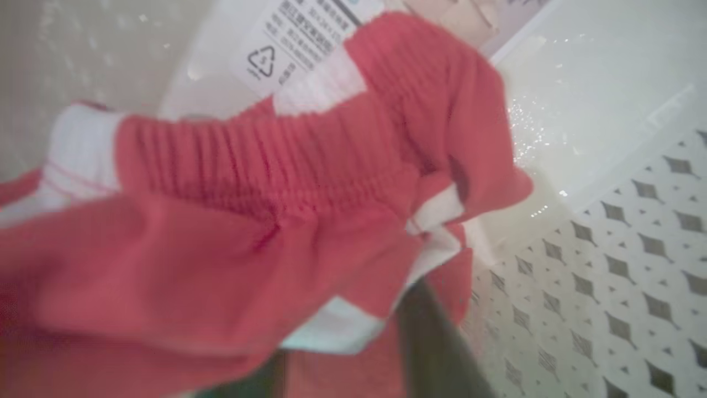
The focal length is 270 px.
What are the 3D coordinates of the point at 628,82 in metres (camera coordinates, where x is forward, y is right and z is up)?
(0.091, 0.099, 0.039)

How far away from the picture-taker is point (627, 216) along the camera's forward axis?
99mm

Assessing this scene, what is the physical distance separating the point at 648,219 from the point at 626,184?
16mm

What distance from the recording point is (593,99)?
9.5 centimetres

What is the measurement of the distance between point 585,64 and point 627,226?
63mm

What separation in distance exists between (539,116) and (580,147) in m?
0.023

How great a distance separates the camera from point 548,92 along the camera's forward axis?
0.313 ft

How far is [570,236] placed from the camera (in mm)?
112

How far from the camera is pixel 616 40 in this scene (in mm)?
84

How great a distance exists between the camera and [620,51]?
0.085m

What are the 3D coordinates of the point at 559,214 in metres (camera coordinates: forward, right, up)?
(0.117, 0.092, -0.010)

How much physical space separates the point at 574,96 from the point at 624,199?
0.154 feet

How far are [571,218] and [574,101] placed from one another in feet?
0.162

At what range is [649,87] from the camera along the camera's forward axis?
9.0 centimetres

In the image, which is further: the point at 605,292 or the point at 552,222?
the point at 552,222

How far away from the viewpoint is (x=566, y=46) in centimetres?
8.6

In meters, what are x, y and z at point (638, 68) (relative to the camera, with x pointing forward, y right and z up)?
(0.088, 0.100, 0.043)

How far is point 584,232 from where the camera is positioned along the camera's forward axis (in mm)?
109

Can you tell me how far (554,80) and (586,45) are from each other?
1.3cm
